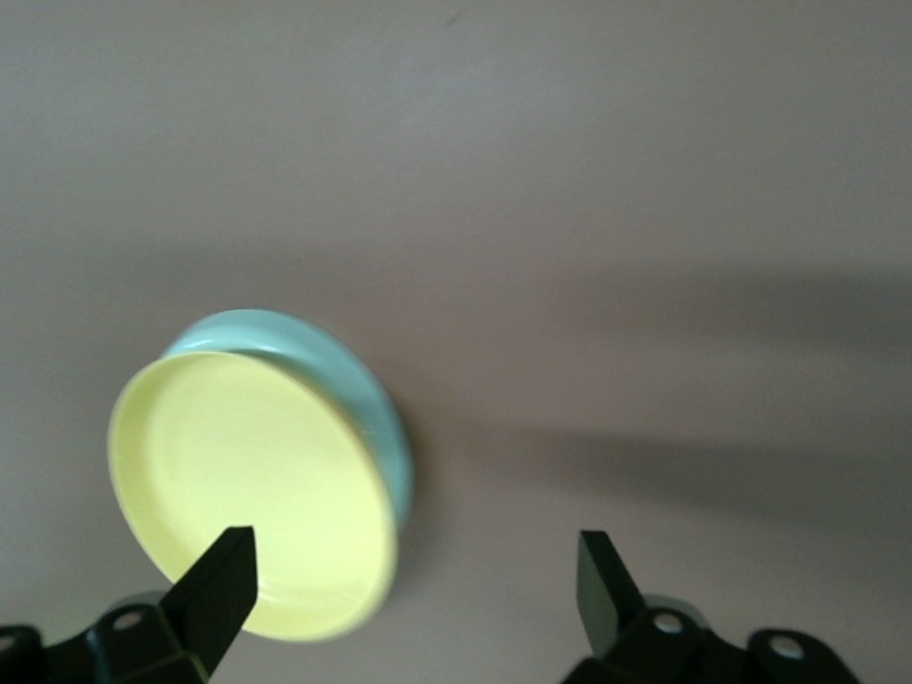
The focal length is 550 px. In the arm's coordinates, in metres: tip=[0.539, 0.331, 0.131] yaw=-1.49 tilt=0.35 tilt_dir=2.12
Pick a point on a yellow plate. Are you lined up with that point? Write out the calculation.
Yellow plate: at (251, 492)
Spot straight below the gripper: (510, 400)
Offset right in the image ≈ -0.155 m
Offset up in the image ≈ -0.071 m
Image right, in the arm's axes = (cos(yaw), sin(yaw)) = (cos(-1.49), sin(-1.49)) = (0.081, -0.997)
Image up, in the arm's axes = (-sin(yaw), cos(yaw)) = (0.997, 0.081)
Move = offset right × image right + offset up × image up = -0.155 × (0.081, -0.997) + (-0.071) × (0.997, 0.081) = (-0.083, 0.149) m
New position = tip + move = (0.539, 0.331) + (-0.083, 0.149) = (0.456, 0.480) m
Distance to move = √((-0.083)² + 0.149²) = 0.171 m
Lined up (within 0.02 m)? 0.171 ≥ 0.02, so no
